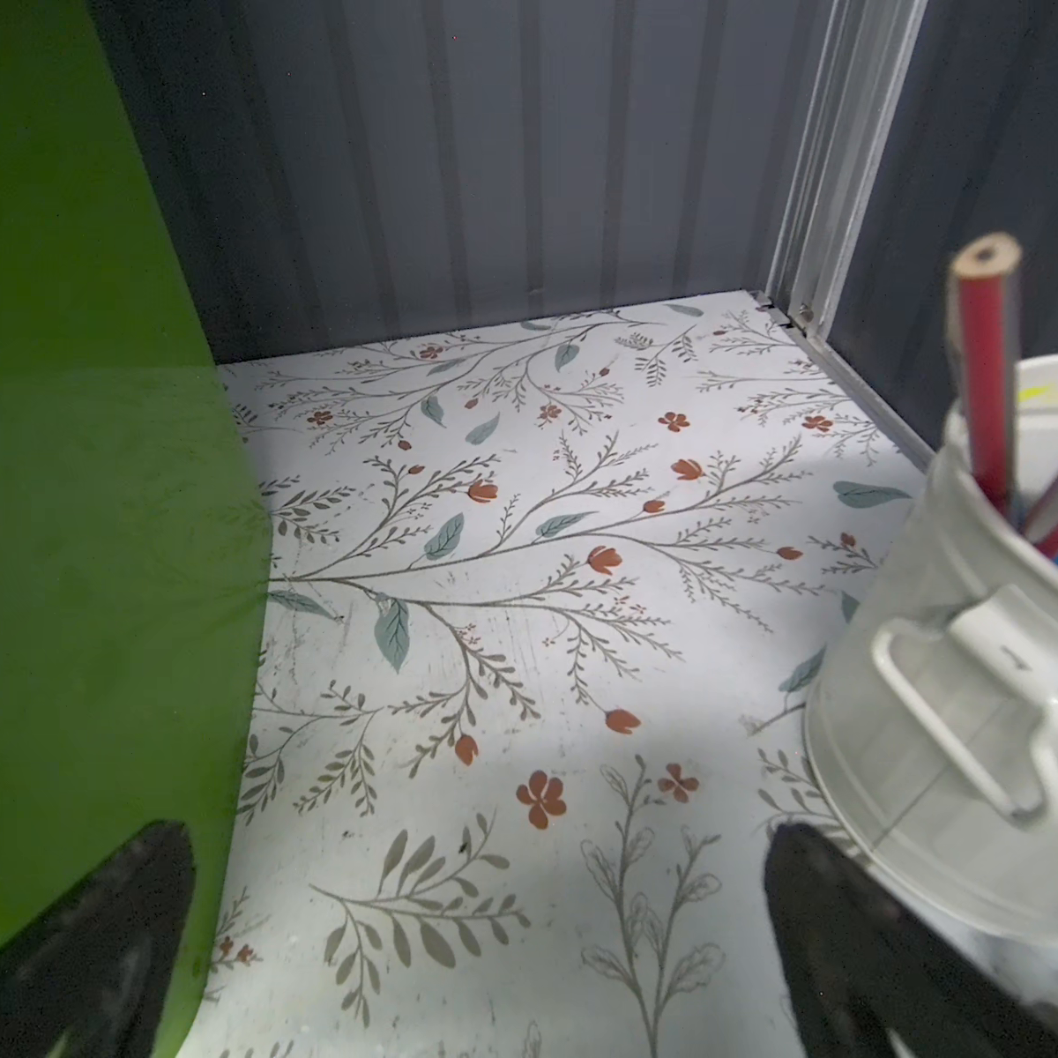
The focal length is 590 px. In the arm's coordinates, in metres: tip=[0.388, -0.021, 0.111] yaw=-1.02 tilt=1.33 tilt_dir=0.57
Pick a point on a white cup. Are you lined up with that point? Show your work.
White cup: pixel (1038, 733)
Where the gripper would land if lowered straight down: (502, 1012)
Error right in the image ≈ 0.100 m
Error up in the image ≈ 0.016 m
Image right, in the arm's axes = (cos(yaw), sin(yaw)) = (cos(-1.02), sin(-1.02)) = (0.523, -0.852)
Image up, in the arm's axes = (-sin(yaw), cos(yaw)) = (0.852, 0.523)
Move = error right × image right + error up × image up = 0.100 × (0.523, -0.852) + 0.016 × (0.852, 0.523) = (0.066, -0.077) m
Goal = tip + move = (0.388, -0.021) + (0.066, -0.077) = (0.454, -0.098) m
Distance to move = √(0.066² + (-0.077)²) = 0.101 m
Lined up (within 0.02 m)? 0.101 ≥ 0.02, so no
